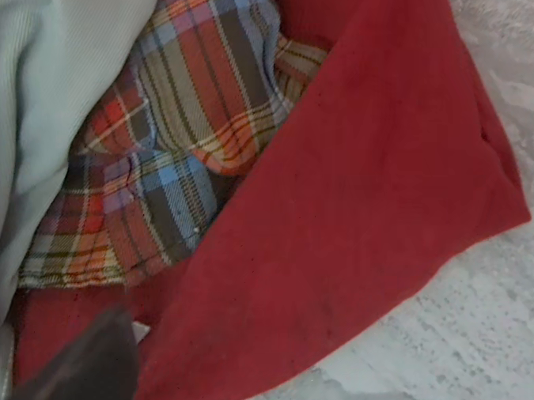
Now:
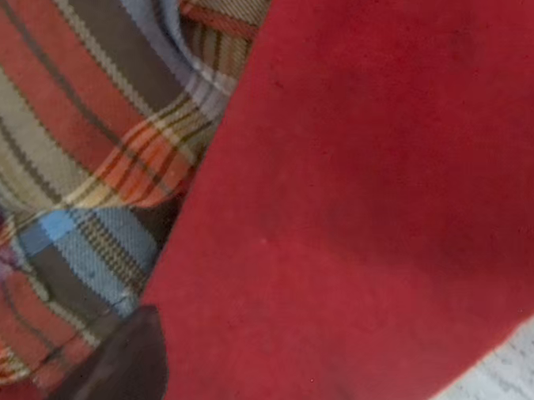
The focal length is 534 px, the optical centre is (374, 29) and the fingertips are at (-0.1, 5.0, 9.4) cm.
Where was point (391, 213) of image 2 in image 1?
[370, 193]
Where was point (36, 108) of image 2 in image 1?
[198, 88]
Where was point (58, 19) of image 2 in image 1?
[220, 45]
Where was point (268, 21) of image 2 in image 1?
[319, 73]
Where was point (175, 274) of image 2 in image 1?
[233, 218]
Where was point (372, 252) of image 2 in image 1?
[356, 216]
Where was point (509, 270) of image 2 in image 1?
[434, 228]
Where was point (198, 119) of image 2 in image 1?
[269, 122]
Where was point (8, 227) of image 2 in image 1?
[135, 173]
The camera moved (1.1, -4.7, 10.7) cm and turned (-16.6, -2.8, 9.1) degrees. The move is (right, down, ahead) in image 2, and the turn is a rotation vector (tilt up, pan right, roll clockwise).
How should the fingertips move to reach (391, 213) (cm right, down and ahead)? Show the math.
In image 1: (370, 193)
Lens distortion: small
Without the rotation = (370, 193) rotated by (16.6, 2.8, -9.1) degrees = (409, 31)
Disparity in y = 31 - 213 = -182 px
Pixels from centre = 31 - 29 = 2 px
Depth = (focal length · move down - pixels from centre · move ahead) / disparity = (534 · (-4.7) - 2 · 10.7) / (-182) = (-2509.8 - 21.4) / (-182) = -2531.2 / (-182) = 13.9 cm
Right of the camera ≈ 0.4 cm
Down from the camera ≈ 4.5 cm
Offset = (right, down, depth) - fingertips = (0.4, 4.5, 13.9) - (-0.1, 5.0, 9.4) = (0.5, -0.5, 4.5) cm
Between the fingers? no
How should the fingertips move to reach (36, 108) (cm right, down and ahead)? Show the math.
In image 1: (198, 88)
Lens distortion: small
Without the rotation = (198, 88) rotated by (16.6, 2.8, -9.1) degrees = (225, -42)
Disparity in x = 225 - 36 = 189 px
Pixels from centre = 225 - 374 = -149 px
Depth = (focal length · move right - pixels from centre · move ahead) / disparity = (534 · 1.1 - (-149) · 10.7) / 189 = (587.4 - (-1594.3)) / 189 = 2181.7 / 189 = 11.5 cm
Right of the camera = (x - centre x) · depth / focal length = (36 - 374) · 11.5 / 534 = -7.3 cm
Down from the camera = (y - centre y) · depth / focal length = (108 - 29) · 11.5 / 534 = 1.7 cm
Offset = (right, down, depth) - fingertips = (-7.3, 1.7, 11.5) - (-0.1, 5.0, 9.4) = (-7.2, -3.3, 2.1) cm
Between the fingers? no
